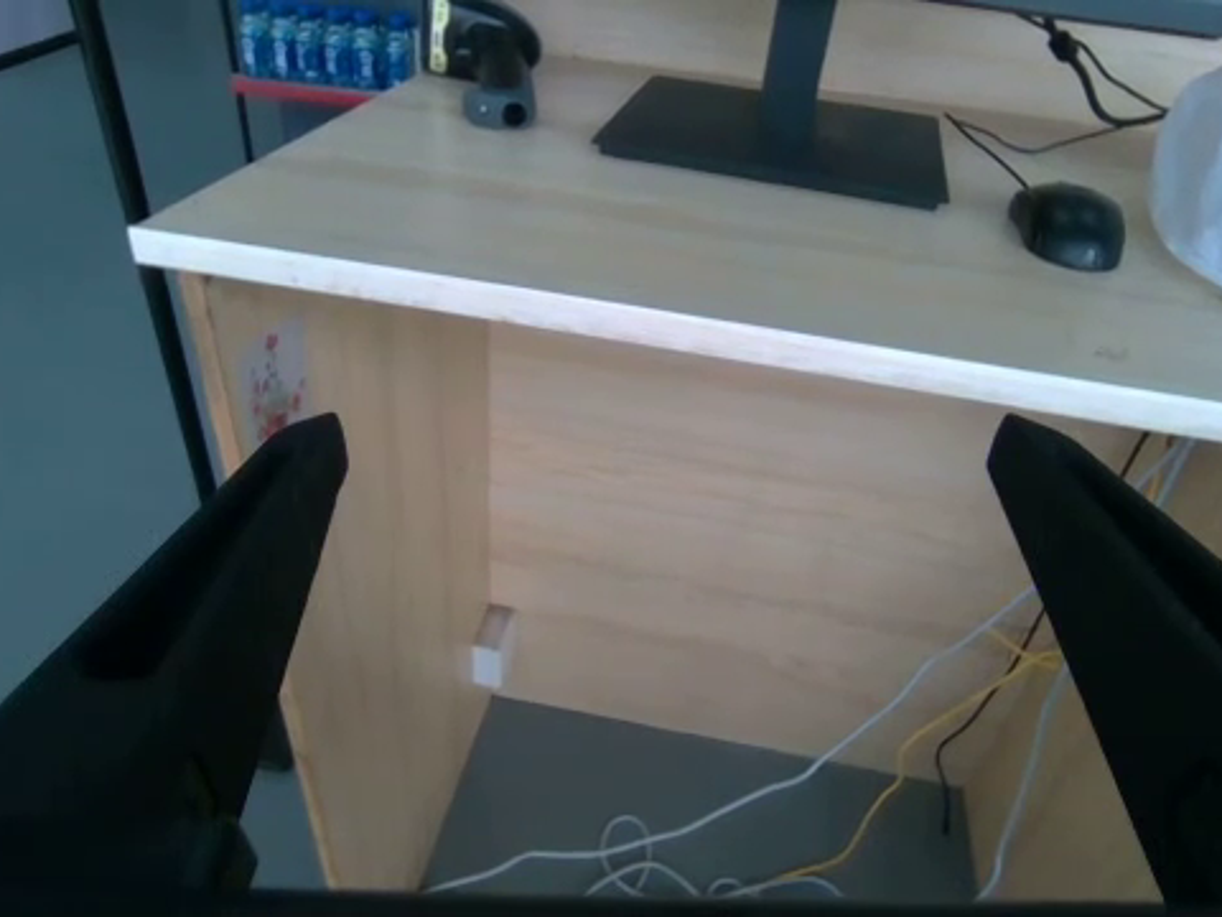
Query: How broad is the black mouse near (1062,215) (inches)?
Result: About 2.4 inches across.
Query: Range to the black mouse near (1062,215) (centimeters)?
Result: The black mouse near (1062,215) sits about 44.3 centimeters away.
